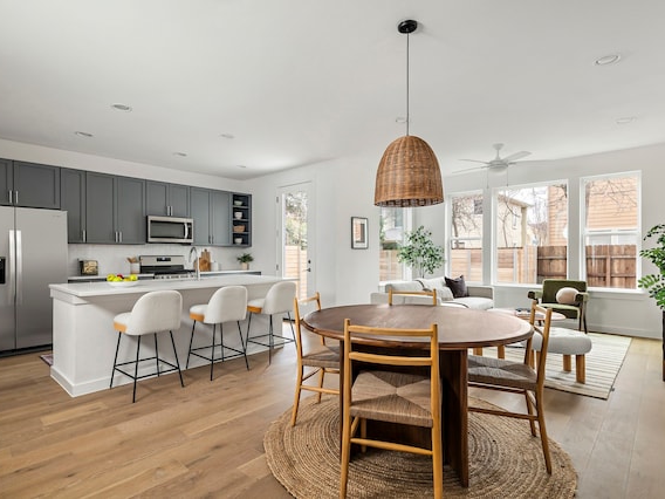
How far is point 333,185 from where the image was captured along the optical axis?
5843 mm

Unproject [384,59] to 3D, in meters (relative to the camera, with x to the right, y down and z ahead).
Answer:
(0.38, -1.40, 2.83)

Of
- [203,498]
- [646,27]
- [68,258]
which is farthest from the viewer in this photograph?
[68,258]

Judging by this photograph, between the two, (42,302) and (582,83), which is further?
(42,302)

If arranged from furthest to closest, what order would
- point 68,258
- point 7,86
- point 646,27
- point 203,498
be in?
point 68,258
point 7,86
point 646,27
point 203,498

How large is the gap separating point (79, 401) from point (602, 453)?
3649 millimetres

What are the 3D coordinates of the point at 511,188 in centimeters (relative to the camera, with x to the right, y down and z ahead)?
(305, -106, 666)

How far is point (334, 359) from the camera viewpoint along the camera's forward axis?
2.48 meters

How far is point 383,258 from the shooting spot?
7.50m

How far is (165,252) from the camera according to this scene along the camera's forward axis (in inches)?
247

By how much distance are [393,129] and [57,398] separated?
4.15 meters

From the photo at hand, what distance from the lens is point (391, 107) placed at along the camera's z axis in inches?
148

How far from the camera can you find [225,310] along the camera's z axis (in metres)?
3.53

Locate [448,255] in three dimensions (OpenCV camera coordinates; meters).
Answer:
(2.24, 0.12, 7.46)

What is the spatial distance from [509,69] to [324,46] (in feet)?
4.88

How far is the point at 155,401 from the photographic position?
9.84ft

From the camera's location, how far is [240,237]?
23.9 ft

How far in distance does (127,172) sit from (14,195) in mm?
1485

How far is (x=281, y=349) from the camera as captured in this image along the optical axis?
4554 mm

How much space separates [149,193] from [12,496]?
4.76 metres

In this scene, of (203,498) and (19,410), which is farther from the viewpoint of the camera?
(19,410)

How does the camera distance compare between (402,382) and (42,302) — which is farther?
(42,302)

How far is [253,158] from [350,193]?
1572 mm
